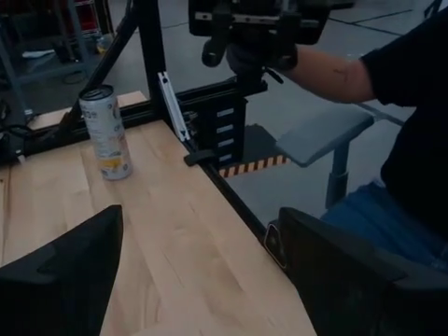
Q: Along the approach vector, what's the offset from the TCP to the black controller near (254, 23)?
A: The gripper's remaining advance to be level with the black controller near (254, 23) is 30.3 cm.
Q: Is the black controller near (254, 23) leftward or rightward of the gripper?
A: Measured against the claw, the black controller near (254, 23) lies right.
